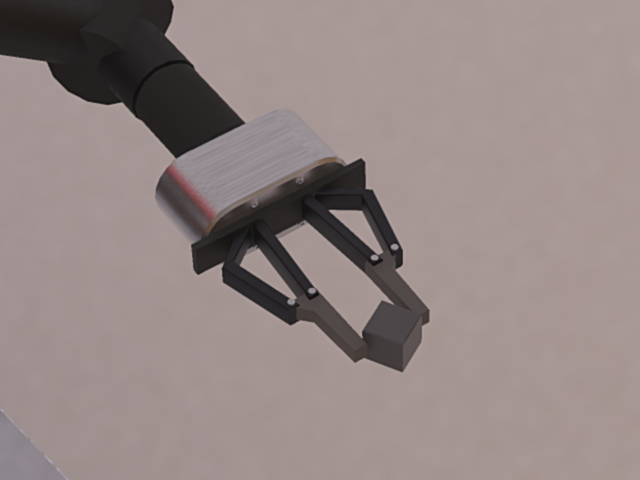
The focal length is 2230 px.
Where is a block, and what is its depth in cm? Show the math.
Pixel: (392, 335)
Edge pixels: (381, 364), (402, 308)
Size in pixels = √((402 − 381)² + (364 − 308)²) = 60 px
Physical size ≈ 3.6 cm
Distance from the camera = focal length × physical size / size in pixels = 2230 × 3.6 / 60 = 133.8 cm
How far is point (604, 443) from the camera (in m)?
2.304
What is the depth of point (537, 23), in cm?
274.5
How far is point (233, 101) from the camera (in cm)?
266.5
